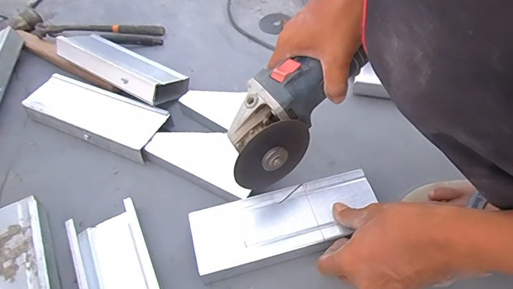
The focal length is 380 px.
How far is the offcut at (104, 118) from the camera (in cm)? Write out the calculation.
Endpoints: (35, 90), (152, 136)
Physical size ≈ 18.8 cm
Apparent size = √((152 − 35)² + (136 − 90)²) = 126 px
Depth = focal length × physical size / apparent size = 380 × 18.8 / 126 = 56.7 cm
